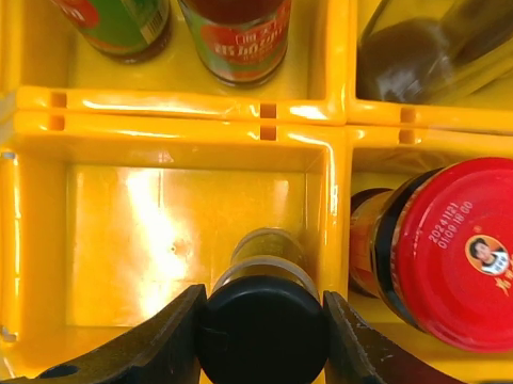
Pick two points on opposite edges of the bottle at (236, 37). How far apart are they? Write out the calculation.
Actual size ≈ 4.6 cm
Edge pixels: (193, 37), (286, 37)
Size in pixels = 286 − 193 = 93 px
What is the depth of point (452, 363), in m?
0.201
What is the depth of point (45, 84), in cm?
22.4
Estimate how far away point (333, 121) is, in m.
0.181
